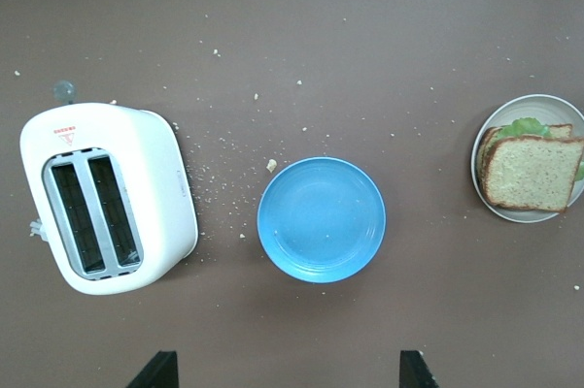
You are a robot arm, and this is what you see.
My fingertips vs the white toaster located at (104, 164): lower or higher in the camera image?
lower
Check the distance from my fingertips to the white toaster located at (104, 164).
38.0cm
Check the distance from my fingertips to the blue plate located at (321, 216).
43.9cm
